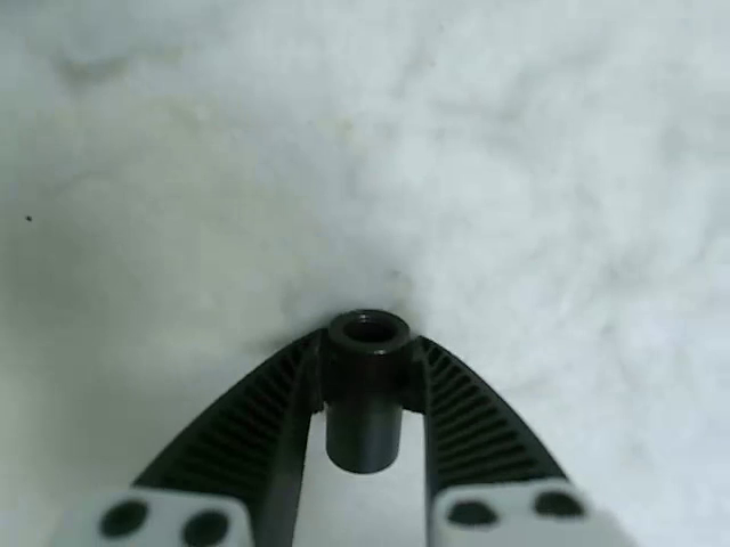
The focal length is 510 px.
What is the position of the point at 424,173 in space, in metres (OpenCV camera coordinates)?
(0.011, -0.024, 0.122)

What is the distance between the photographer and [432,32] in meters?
0.11

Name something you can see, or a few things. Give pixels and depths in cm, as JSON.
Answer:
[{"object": "white table", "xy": [171, 138], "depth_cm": 11.0}, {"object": "short black sleeve", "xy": [365, 399], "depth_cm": 12.1}]

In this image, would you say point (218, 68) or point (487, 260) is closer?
point (218, 68)

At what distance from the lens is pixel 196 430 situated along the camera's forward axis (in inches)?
3.74

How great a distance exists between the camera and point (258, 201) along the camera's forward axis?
12.1cm

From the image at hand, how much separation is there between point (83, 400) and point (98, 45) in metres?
0.09

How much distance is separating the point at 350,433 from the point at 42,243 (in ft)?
0.27

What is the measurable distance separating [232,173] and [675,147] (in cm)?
10.2

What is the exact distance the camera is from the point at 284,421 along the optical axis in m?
0.10

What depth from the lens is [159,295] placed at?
0.407ft

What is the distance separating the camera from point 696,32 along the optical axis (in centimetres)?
10.8

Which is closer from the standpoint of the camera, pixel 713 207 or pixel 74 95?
pixel 74 95

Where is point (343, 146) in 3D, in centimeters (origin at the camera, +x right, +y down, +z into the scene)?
(-0.8, -3.0, 11.9)

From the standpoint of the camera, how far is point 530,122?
117mm

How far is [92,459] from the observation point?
5.42 inches

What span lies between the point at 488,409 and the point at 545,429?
0.07 metres
